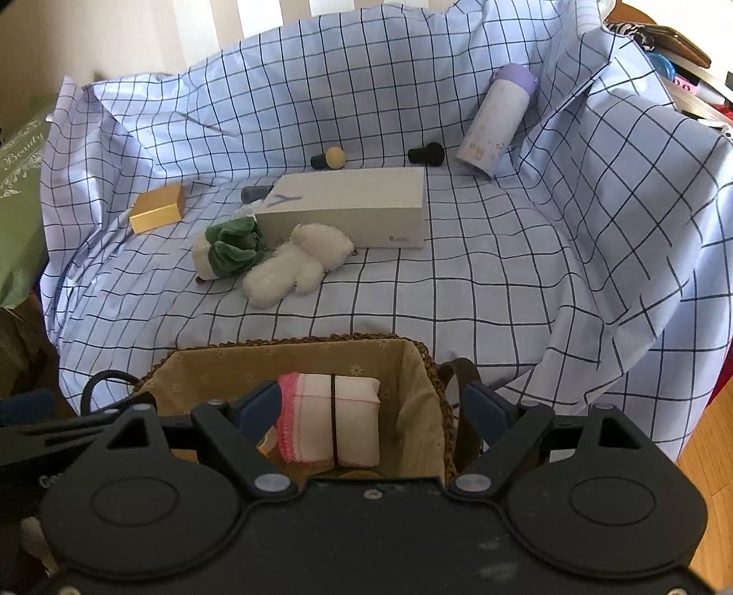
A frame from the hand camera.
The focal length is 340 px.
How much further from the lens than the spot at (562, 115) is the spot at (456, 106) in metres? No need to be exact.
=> 0.12 m.
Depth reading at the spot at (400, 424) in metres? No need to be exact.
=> 0.23 m.
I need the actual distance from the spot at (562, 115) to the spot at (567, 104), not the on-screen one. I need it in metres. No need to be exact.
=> 0.03 m.
